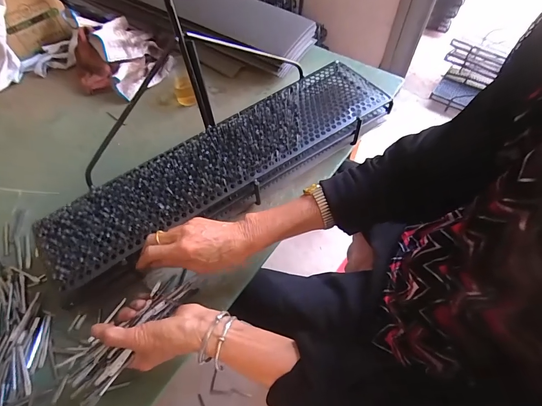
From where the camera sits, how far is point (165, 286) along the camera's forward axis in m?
0.47

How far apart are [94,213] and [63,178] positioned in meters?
0.19

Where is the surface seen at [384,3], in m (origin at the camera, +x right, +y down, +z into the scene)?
(0.542, -0.957, 1.497)

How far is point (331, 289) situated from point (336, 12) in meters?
1.29

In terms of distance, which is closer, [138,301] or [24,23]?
[138,301]

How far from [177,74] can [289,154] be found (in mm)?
350

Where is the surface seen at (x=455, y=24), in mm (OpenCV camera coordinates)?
(1000, -969, 1697)

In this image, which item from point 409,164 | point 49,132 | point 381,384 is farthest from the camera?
point 49,132

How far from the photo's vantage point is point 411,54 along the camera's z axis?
4.981ft

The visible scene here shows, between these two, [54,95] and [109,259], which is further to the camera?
[54,95]

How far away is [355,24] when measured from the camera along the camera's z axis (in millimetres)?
1513

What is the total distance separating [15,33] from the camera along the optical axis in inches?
28.40

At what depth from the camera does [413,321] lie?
1.330 feet

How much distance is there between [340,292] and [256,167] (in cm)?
25.5

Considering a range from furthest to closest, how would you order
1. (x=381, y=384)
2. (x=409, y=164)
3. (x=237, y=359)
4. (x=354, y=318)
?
(x=354, y=318)
(x=409, y=164)
(x=237, y=359)
(x=381, y=384)

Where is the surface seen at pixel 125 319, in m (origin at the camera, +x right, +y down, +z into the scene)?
(-0.178, 0.143, 0.382)

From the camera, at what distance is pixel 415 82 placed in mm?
1575

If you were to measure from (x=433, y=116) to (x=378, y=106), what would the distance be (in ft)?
3.67

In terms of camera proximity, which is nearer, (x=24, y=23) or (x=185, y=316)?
(x=185, y=316)

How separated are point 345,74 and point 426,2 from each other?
3.461 feet

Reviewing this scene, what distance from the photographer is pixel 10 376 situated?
40.7 cm

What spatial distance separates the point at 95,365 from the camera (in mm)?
358

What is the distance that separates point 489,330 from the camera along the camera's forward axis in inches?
10.09
